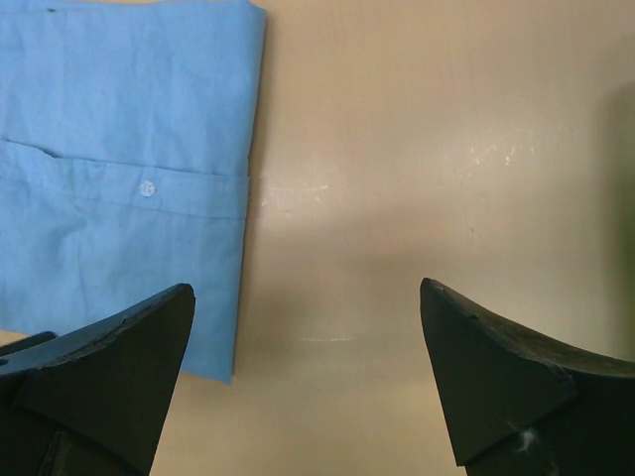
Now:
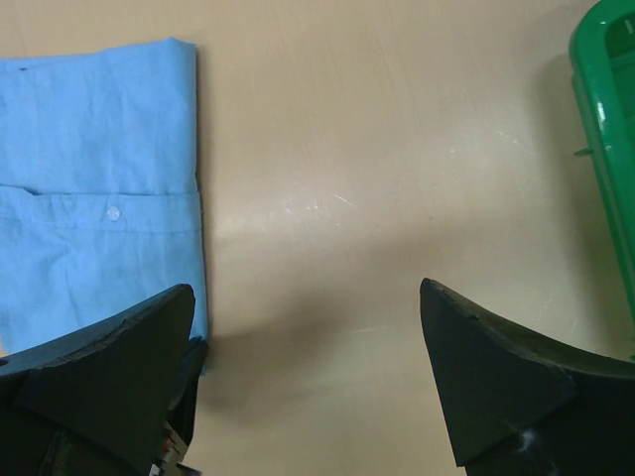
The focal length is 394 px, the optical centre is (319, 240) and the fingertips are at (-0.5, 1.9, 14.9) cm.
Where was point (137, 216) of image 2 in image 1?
[175, 195]
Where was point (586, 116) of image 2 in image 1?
out of view
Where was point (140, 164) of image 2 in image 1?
[186, 136]
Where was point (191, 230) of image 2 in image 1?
[235, 217]
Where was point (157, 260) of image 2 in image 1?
[191, 246]
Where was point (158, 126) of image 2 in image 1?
[213, 97]
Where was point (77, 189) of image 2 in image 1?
[106, 157]
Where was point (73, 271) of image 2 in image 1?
[88, 247]
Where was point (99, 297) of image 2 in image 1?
[116, 280]
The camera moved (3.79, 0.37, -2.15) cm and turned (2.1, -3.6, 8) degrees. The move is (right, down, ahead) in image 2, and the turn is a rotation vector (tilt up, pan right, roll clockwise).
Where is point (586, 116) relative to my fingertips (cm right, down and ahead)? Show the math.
Match in image 1: out of view, so can't triangulate
Depth by eye ~ 18.6 cm
Right of the camera ~ 12.8 cm
Down from the camera ~ -6.0 cm
From the fingertips = (right, down, depth) - fingertips = (12.8, -6.0, 18.6) - (-0.5, 1.9, 14.9) = (13.3, -7.9, 3.7) cm
Between the fingers? no
